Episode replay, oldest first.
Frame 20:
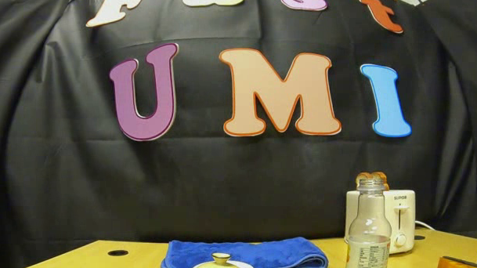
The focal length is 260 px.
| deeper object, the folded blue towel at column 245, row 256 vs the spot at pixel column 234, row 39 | The spot at pixel column 234, row 39. |
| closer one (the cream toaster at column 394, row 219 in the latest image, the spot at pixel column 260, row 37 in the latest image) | The cream toaster at column 394, row 219 in the latest image. |
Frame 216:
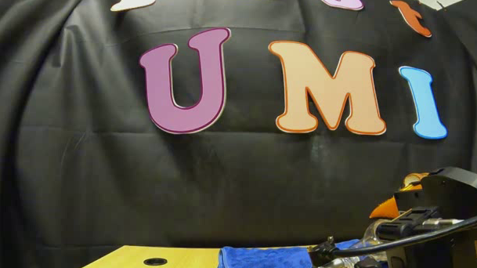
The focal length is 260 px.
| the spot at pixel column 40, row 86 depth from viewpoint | 54.4 cm. |
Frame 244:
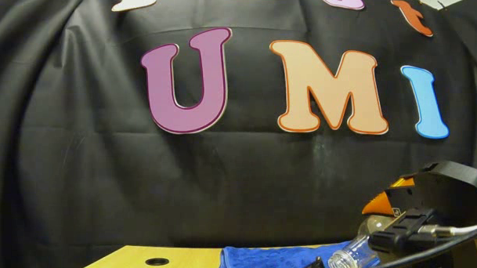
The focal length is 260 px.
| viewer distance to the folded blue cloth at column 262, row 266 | 35.5 cm. |
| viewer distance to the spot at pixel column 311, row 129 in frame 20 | 70.8 cm. |
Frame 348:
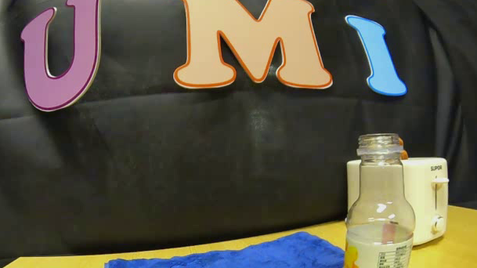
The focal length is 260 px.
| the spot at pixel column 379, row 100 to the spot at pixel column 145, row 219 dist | 63.8 cm. |
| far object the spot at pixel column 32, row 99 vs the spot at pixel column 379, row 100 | The spot at pixel column 379, row 100. |
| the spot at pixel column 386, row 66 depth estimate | 61.4 cm. |
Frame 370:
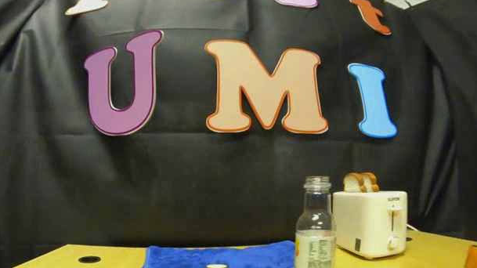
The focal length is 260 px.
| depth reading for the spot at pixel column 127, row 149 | 59.9 cm. |
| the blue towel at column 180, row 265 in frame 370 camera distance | 35.4 cm. |
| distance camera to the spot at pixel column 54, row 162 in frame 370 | 55.3 cm. |
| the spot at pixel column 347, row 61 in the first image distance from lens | 79.2 cm. |
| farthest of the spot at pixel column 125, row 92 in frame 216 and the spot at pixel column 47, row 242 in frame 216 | The spot at pixel column 125, row 92 in frame 216. |
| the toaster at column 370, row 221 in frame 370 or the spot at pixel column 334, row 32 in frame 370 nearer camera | The toaster at column 370, row 221 in frame 370. |
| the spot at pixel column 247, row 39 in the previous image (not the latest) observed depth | 50.3 cm. |
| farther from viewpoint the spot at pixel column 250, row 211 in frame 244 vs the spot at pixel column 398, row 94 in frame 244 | The spot at pixel column 398, row 94 in frame 244. |
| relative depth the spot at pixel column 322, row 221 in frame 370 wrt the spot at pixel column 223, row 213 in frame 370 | -30.2 cm. |
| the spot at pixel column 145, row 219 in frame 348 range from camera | 41.5 cm. |
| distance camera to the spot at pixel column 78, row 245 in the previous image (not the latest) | 37.1 cm. |
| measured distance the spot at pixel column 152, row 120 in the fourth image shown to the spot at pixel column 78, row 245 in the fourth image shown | 31.4 cm. |
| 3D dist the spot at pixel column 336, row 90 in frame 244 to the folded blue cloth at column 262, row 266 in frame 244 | 56.1 cm. |
